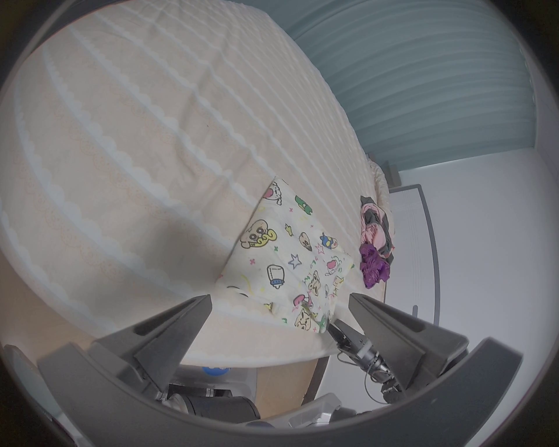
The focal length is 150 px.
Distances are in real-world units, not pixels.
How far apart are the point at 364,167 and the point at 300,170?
894 millimetres

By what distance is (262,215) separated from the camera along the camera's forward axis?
0.213 metres

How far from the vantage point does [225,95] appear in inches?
8.45

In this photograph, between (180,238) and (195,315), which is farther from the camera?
(180,238)

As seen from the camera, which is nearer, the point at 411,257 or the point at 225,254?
the point at 225,254

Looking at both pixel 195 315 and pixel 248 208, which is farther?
pixel 248 208

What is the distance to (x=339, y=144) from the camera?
62.2cm

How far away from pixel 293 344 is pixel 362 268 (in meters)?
0.474

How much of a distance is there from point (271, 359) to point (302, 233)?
0.242 m

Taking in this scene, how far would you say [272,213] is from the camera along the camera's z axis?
218 mm

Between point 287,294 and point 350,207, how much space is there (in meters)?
0.491

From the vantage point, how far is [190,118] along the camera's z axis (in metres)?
0.169

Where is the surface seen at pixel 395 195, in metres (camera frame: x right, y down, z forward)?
(1.249, -0.300, 1.349)

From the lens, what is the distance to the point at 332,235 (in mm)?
421

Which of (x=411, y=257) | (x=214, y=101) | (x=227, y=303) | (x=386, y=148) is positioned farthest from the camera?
(x=386, y=148)

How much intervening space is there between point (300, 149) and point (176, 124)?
0.945 feet

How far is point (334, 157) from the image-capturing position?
53.4 cm

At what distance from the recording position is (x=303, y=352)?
0.274m

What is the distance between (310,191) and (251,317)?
30.0 centimetres

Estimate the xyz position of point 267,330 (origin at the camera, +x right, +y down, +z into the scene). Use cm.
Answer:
(-1.8, 17.6, 21.5)

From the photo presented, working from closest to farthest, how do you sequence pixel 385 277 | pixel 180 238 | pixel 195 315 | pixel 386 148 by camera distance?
1. pixel 195 315
2. pixel 180 238
3. pixel 385 277
4. pixel 386 148

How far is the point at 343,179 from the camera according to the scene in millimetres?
572

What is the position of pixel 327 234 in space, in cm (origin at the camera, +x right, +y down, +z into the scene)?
(13.6, 3.0, 40.0)
